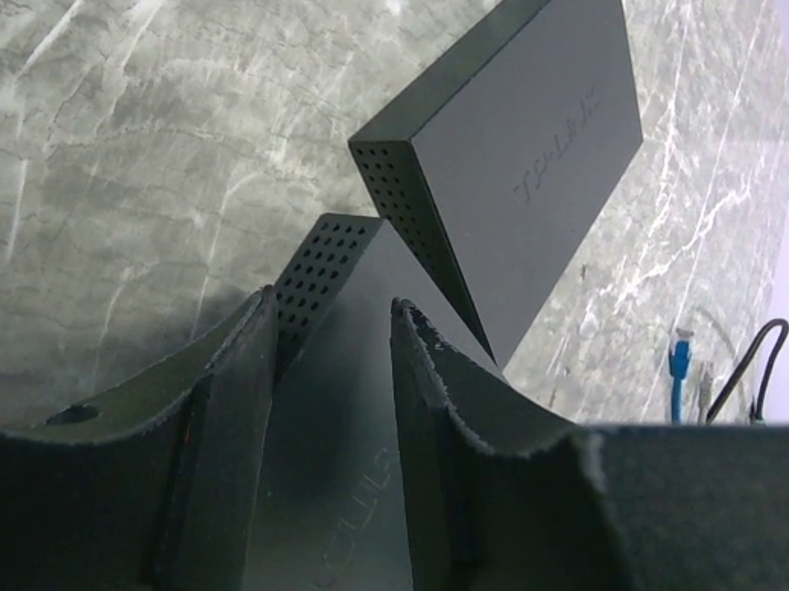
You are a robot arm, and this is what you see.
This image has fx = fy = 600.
Compared with the fingertips, the plain black box seen at x=496, y=158 sits off to the side by 51mm to the right.
Measured along the approach axis, the fingertips are short of the plain black box seen at x=496, y=158 by 66mm.
